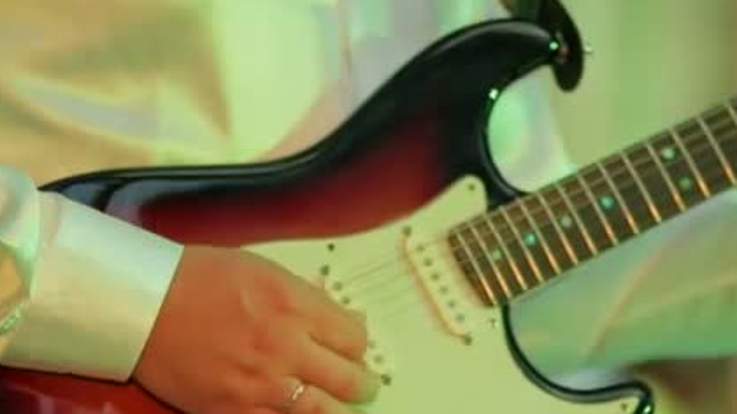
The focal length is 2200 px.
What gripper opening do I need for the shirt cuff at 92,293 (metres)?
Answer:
Best guess: 0.10 m.
